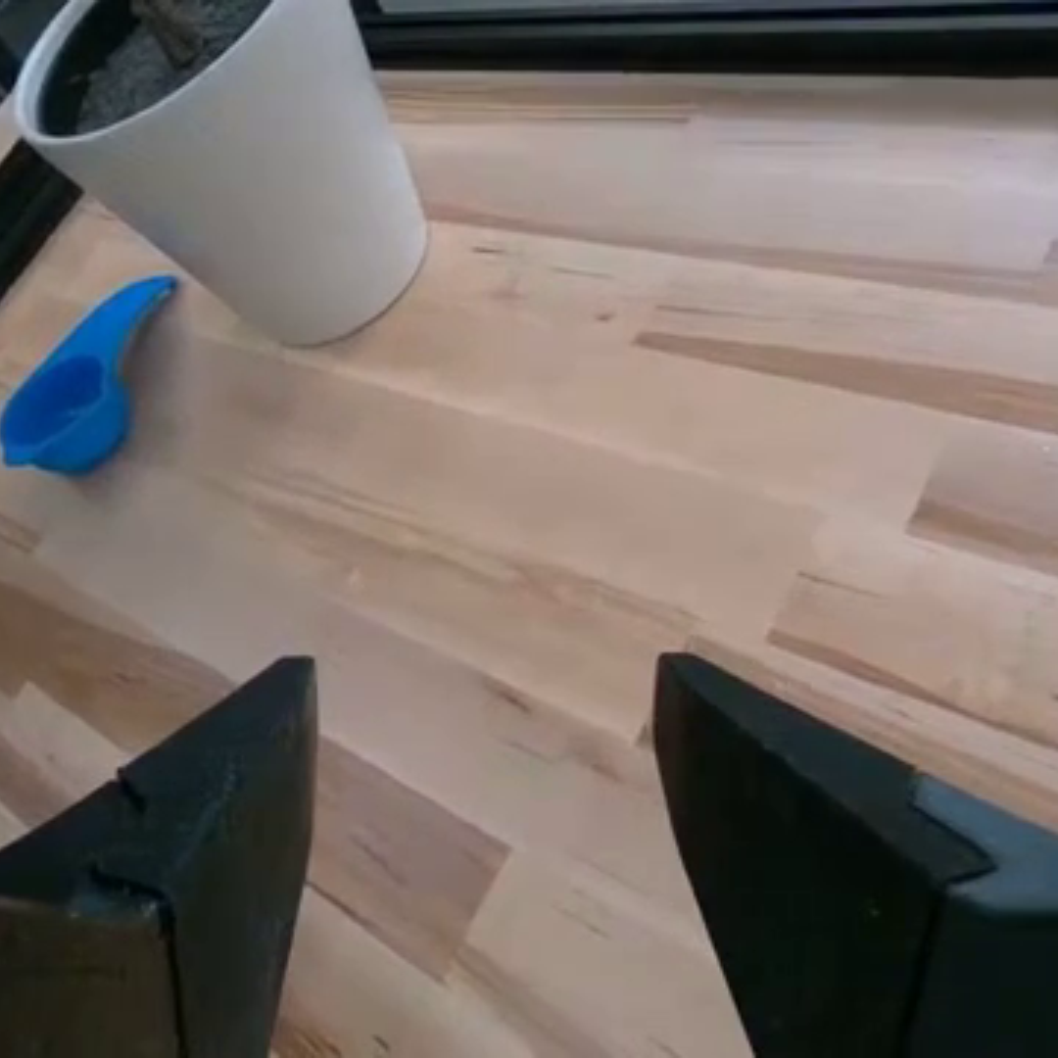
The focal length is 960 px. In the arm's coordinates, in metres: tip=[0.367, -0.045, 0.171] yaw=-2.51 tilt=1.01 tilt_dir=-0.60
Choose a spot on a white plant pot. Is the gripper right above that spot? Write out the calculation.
White plant pot: at (254, 174)
Going straight down, the gripper lands at: (774, 942)
Error right in the picture: about -0.112 m
Error up in the picture: about 0.248 m
Picture right, in the arm's axes = (cos(yaw), sin(yaw)) = (cos(-2.51), sin(-2.51)) = (-0.807, -0.590)
Picture up, in the arm's axes = (-sin(yaw), cos(yaw)) = (0.590, -0.807)
Move = error right * picture right + error up * picture up = -0.112 * (-0.807, -0.590) + 0.248 * (0.590, -0.807) = (0.237, -0.134) m
Goal = tip + move = (0.367, -0.045) + (0.237, -0.134) = (0.604, -0.179) m
Length of the move = sqrt(0.237^2 + (-0.134)^2) = 0.272 m
Lined up (within 0.02 m)? 0.272 >= 0.02, so no
